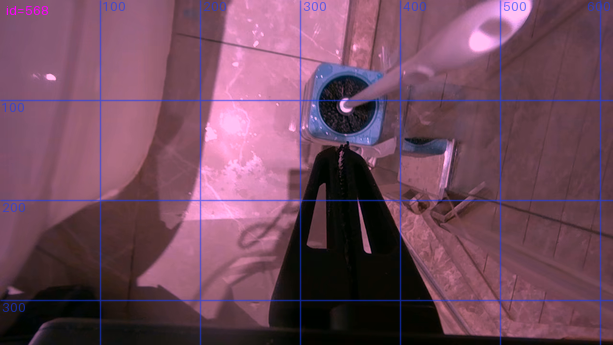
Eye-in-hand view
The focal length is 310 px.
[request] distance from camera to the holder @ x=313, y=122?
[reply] Around 40.9 centimeters.
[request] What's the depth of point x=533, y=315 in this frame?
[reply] The depth is 68.3 centimeters.
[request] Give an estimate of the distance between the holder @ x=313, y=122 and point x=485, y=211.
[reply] I'd say 22.8 centimeters.
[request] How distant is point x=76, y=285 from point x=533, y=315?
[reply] Somewhere around 91.4 centimeters.
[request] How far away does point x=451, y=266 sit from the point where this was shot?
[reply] I'd say 62.5 centimeters.
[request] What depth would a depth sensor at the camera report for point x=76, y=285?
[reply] Estimated at 51.5 centimeters.
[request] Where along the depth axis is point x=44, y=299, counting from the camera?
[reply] 46.6 centimeters from the camera.
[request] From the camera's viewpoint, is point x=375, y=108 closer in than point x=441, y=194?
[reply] No.
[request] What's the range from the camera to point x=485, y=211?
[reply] It's about 25.9 centimeters away.
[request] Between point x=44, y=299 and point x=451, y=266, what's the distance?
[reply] It comes to 70.8 centimeters.
